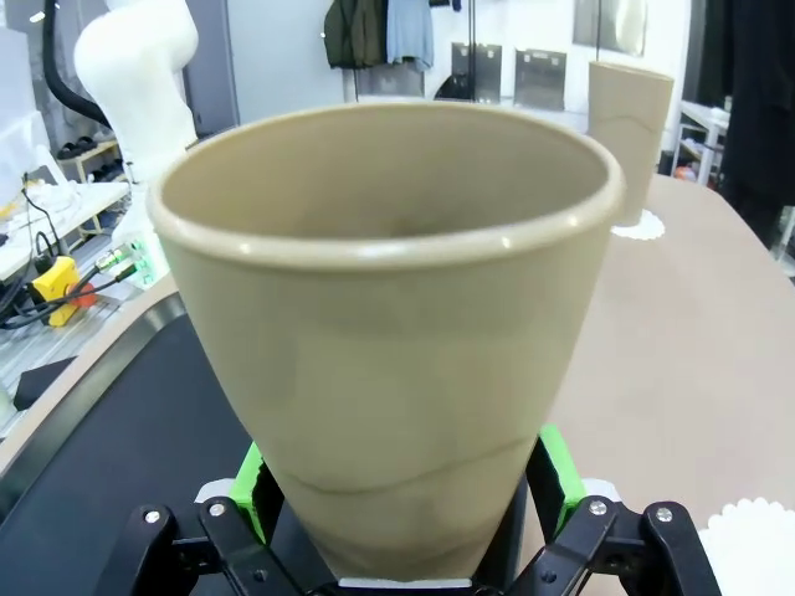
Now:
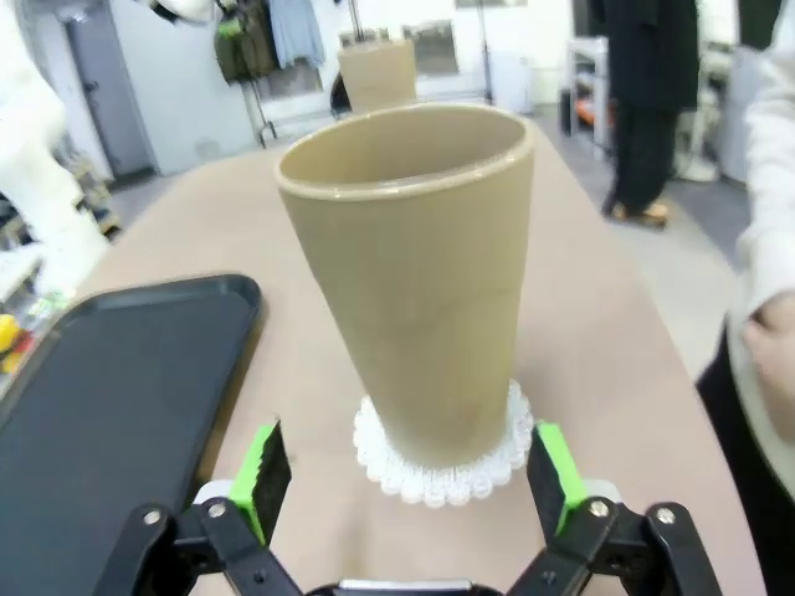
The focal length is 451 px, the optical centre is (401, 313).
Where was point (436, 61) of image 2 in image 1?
[541, 92]
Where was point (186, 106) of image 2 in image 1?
[283, 79]
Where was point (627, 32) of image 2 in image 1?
[755, 111]
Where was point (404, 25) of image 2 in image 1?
[517, 48]
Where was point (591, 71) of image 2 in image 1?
[700, 139]
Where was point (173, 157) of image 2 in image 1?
hidden
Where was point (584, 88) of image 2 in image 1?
[689, 155]
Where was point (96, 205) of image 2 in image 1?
hidden
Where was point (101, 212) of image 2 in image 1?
hidden
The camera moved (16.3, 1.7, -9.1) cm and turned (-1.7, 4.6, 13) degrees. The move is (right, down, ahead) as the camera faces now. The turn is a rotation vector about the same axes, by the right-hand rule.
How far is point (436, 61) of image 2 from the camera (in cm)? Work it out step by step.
Same point in image 1: (541, 92)
Lens distortion: too large to triangulate
Depth by eye ≈ 335.4 cm
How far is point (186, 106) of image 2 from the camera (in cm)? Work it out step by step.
Same point in image 1: (283, 79)
Lens distortion: too large to triangulate
Depth by eye ≈ 347.8 cm
